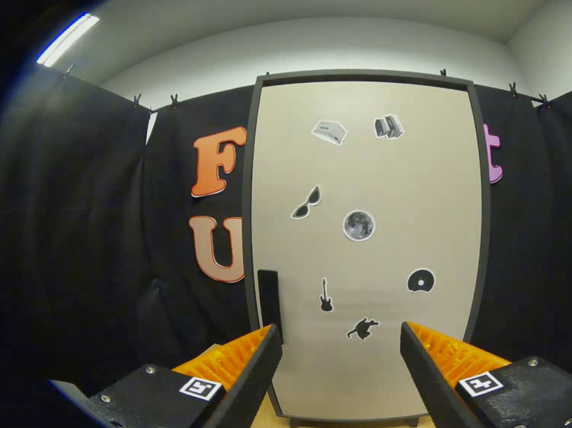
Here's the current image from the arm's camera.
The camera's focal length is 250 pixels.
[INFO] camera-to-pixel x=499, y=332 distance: 59.8 centimetres
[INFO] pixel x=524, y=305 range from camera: 57.1 centimetres
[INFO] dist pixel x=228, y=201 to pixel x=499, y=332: 122.5 centimetres
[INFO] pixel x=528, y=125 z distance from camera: 60.8 centimetres
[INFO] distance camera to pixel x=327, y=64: 96.8 centimetres
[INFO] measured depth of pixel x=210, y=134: 100.0 centimetres
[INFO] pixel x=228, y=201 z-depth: 92.0 centimetres
